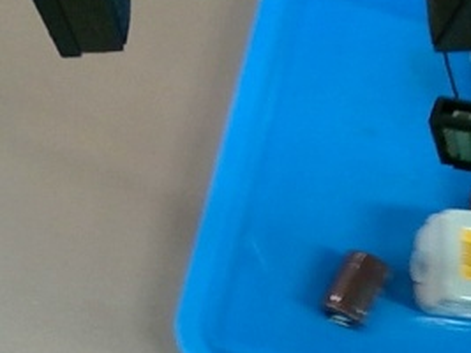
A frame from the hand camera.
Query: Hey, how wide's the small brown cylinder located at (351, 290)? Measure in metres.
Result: 0.028 m
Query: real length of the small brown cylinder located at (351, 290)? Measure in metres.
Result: 0.047 m
